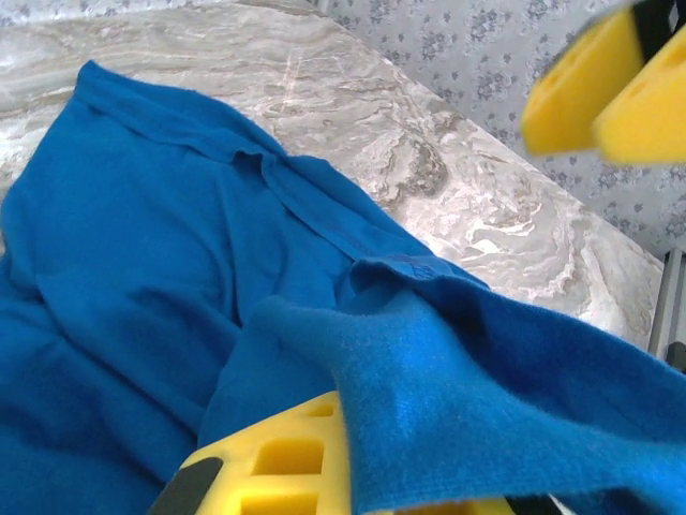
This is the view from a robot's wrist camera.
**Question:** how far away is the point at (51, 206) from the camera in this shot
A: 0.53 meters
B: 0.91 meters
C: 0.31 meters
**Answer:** C

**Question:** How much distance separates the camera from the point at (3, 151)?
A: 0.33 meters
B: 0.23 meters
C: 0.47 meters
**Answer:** A

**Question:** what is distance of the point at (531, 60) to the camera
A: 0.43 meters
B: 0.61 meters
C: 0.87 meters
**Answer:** B

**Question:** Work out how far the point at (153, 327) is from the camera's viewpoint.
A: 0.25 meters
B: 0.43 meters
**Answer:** A

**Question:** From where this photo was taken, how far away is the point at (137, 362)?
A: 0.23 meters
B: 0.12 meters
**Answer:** A

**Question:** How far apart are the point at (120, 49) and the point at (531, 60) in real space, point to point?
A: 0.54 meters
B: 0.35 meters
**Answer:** A

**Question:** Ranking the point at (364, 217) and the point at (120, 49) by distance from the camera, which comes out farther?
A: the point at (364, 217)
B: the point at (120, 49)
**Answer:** B

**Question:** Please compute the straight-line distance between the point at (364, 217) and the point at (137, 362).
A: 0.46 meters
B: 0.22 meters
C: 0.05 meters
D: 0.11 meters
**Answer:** B

